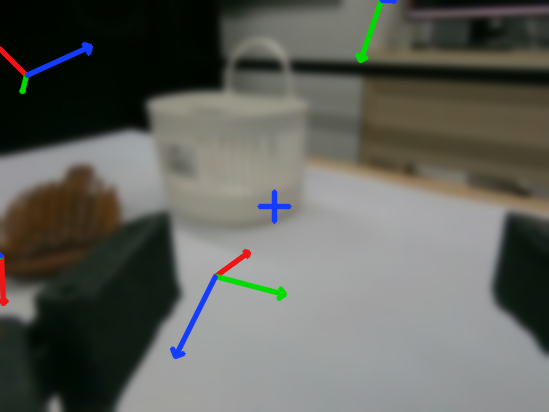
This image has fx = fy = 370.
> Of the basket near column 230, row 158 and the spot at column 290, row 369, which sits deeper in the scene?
basket near column 230, row 158
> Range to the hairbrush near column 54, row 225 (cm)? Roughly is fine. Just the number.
28
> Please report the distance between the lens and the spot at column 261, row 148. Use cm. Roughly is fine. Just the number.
31
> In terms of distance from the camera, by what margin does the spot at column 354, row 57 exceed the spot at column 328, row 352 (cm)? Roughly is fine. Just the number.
122
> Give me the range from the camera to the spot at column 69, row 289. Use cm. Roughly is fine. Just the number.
7
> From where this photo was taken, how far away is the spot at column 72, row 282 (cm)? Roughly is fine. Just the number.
7
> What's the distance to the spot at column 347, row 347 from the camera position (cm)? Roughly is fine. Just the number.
20
